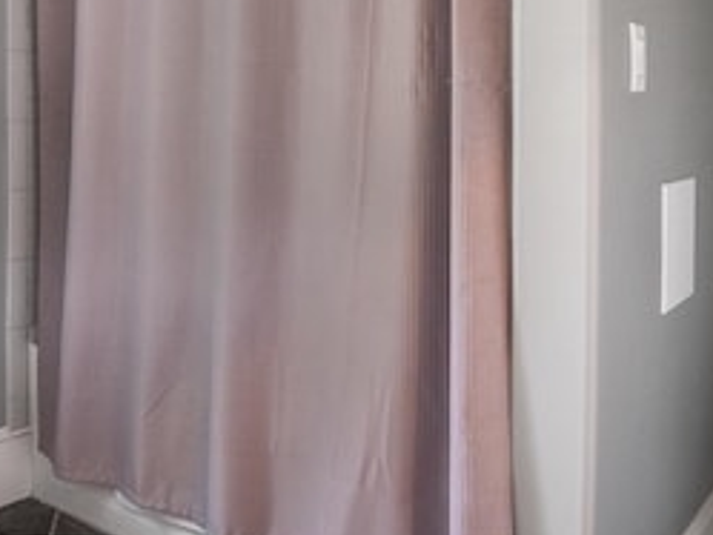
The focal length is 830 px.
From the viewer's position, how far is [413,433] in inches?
66.4

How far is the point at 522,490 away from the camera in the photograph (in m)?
1.59

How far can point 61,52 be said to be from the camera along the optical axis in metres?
2.14

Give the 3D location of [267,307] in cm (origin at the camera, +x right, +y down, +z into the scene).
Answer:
(-20, 8, 185)

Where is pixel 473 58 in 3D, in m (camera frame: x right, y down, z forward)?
(0.20, -0.37, 1.48)

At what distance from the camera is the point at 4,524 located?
2.29 m

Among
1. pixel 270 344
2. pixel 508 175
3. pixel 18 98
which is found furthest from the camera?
pixel 18 98

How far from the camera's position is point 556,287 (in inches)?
58.3

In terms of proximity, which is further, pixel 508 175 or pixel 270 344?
pixel 270 344

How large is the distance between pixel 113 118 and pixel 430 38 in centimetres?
88

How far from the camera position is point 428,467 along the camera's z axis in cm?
171

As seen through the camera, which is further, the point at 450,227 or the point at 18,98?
the point at 18,98

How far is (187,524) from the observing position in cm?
212

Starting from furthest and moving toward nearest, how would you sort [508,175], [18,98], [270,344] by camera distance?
[18,98]
[270,344]
[508,175]

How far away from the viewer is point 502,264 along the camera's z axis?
1.55 m

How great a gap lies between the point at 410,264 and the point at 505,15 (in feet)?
1.59

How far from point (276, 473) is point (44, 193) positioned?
1.00 m

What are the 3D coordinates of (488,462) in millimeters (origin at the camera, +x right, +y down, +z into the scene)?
(204, 315, 1564)

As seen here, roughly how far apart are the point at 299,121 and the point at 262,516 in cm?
87

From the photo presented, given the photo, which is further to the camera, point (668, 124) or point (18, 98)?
point (18, 98)

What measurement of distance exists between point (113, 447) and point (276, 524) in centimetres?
53

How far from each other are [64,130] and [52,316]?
52 cm

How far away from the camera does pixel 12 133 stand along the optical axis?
7.33 feet
